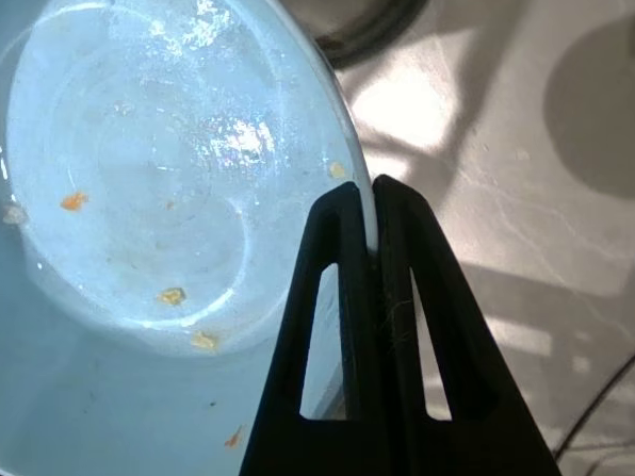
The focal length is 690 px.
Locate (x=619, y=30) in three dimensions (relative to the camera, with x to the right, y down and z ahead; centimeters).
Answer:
(23.3, -16.0, 52.9)

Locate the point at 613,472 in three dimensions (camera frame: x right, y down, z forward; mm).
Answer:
(249, 197, 581)

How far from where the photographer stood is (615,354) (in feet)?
1.859

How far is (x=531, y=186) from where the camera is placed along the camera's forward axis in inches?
22.38

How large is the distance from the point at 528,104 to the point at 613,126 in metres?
0.067

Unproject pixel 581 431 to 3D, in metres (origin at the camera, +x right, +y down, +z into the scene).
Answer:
(0.224, 0.164, 0.585)

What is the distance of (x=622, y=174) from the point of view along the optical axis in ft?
1.785

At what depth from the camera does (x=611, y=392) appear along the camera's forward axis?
1.877 ft

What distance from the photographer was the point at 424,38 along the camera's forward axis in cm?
57.9

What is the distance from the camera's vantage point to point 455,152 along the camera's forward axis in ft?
1.921

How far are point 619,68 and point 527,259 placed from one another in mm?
166

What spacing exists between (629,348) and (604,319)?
0.098 ft

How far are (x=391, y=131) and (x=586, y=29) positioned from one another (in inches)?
6.85

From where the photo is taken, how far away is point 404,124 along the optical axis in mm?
596

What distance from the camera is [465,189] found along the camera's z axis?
0.587 metres

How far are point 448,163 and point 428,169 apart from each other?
0.017 metres

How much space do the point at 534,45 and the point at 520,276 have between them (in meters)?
0.189

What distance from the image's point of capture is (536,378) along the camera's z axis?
0.590 m
